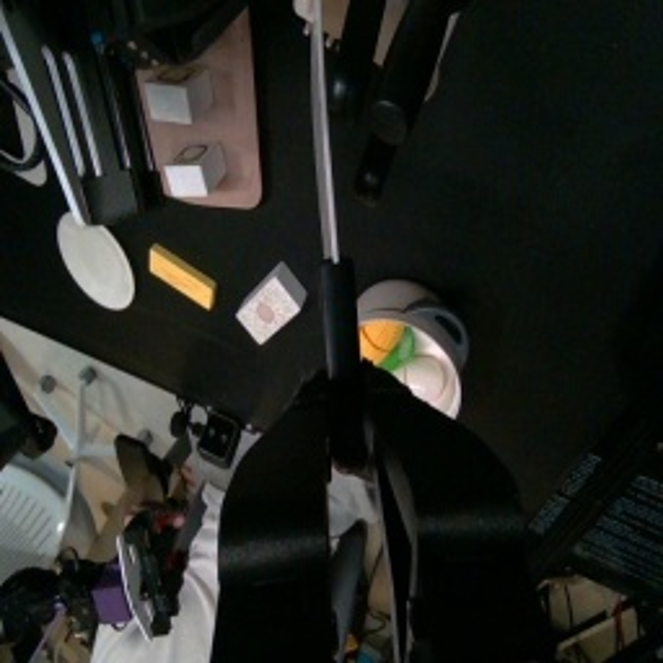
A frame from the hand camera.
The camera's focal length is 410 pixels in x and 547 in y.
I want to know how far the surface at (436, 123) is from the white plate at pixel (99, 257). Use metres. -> Somewhere around 0.404 m.
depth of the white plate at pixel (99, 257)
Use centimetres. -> 48.2 cm from the camera.
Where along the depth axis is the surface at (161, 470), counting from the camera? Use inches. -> Its depth is about 41.7 in.
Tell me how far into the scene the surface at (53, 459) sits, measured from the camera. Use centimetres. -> Roughly 219.4 cm.
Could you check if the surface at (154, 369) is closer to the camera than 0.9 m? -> yes
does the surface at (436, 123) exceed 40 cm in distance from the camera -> no
